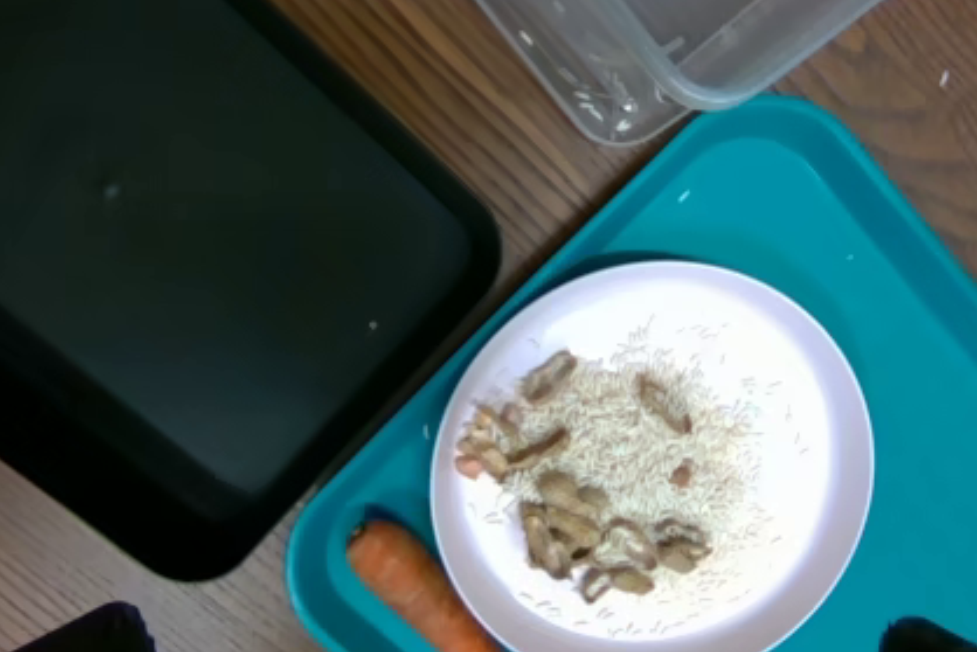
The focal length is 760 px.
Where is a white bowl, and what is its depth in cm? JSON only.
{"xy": [714, 316], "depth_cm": 31.7}
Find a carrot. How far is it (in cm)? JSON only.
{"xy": [391, 562], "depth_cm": 30.3}
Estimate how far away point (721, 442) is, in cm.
32.6
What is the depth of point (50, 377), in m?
0.304
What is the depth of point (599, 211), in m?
0.298
